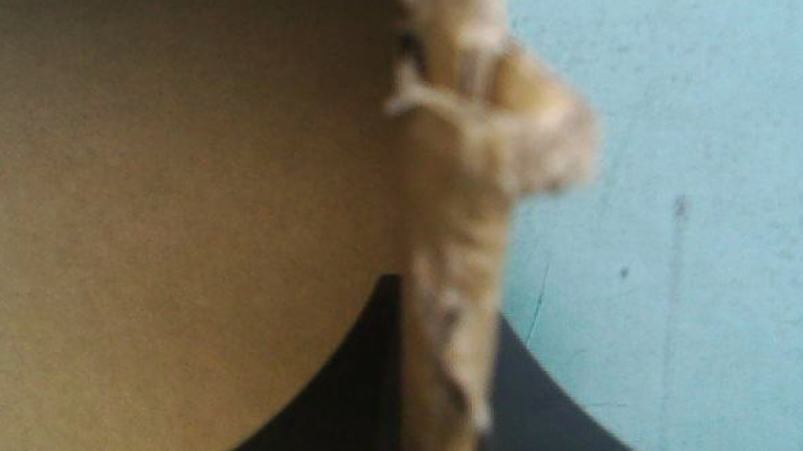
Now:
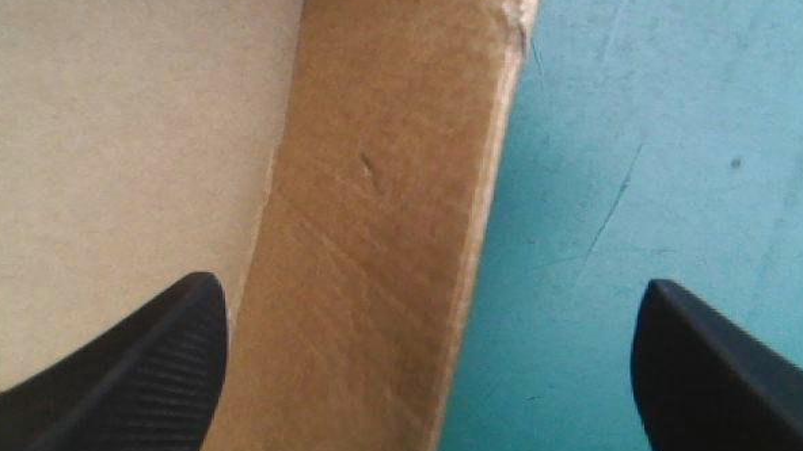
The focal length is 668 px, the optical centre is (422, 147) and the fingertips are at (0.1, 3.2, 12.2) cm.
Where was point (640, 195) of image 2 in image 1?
[554, 305]
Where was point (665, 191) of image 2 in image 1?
[570, 302]
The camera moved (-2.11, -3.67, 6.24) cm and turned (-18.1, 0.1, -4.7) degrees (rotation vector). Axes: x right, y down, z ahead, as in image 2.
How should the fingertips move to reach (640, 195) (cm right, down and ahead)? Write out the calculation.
Same point in image 1: (554, 305)
Lens distortion: small
With the camera's turn undone = (554, 305) rotated by (18.1, -0.1, 4.7) degrees = (545, 101)
Parallax in x = 545 − 640 = -95 px
Pixels from centre = 545 − 422 = 123 px
Depth = (focal length × move right − pixels from centre × move ahead) ÷ parallax = (668 × (-2.11) − 123 × 6.24) ÷ (-95) = (-1409.48 − 767.52) ÷ (-95) = -2177 ÷ (-95) = 22.9 cm
Right of the camera = (x − centre x) × depth ÷ focal length = (640 − 422) × 22.9 ÷ 668 = 7.5 cm
Down from the camera = (y − centre y) × depth ÷ focal length = (195 − 147) × 22.9 ÷ 668 = 1.6 cm
From the fingertips = (right, down, depth) − fingertips = (7.5, 1.6, 22.9) − (0.1, 3.2, 12.2) = (7.4, -1.6, 10.7) cm
If I closed now, would that point be between the fingertips? no
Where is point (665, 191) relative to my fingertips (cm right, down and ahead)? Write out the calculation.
Same point in image 1: (570, 302)
Lens distortion: small
With the camera's turn undone = (570, 302) rotated by (18.1, -0.1, 4.7) degrees = (561, 100)
Parallax in x = 561 − 665 = -104 px
Pixels from centre = 561 − 422 = 139 px
Depth = (focal length × move right − pixels from centre × move ahead) ÷ parallax = (668 × (-2.11) − 139 × 6.24) ÷ (-104) = (-1409.48 − 867.36) ÷ (-104) = -2276.84 ÷ (-104) = 21.9 cm
Right of the camera = (x − centre x) × depth ÷ focal length = (665 − 422) × 21.9 ÷ 668 = 8.0 cm
Down from the camera = (y − centre y) × depth ÷ focal length = (191 − 147) × 21.9 ÷ 668 = 1.4 cm
From the fingertips = (right, down, depth) − fingertips = (8.0, 1.4, 21.9) − (0.1, 3.2, 12.2) = (7.9, -1.8, 9.7) cm
If I closed now, would that point be between the fingertips? no
